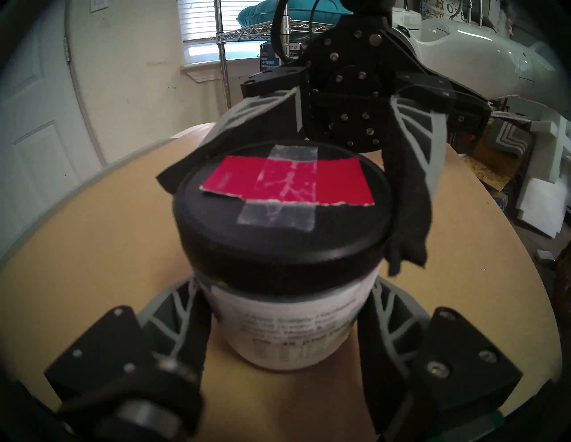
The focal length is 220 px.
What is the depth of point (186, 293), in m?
0.09
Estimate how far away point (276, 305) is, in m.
0.06
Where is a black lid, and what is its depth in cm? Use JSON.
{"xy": [250, 258], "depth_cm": 5.3}
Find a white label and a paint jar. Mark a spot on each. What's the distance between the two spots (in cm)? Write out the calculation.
White label: pixel (276, 335), depth ≈ 7.0 cm
Paint jar: pixel (286, 261), depth ≈ 5.1 cm
Gap across the image ≈ 2.9 cm
Depth gap = 7.0 - 5.1 = 1.9 cm
Total distance = sqrt(gap across the image^2 + depth gap^2) = sqrt(2.9^2 + 1.9^2) = 3.5 cm
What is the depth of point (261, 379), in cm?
9.2
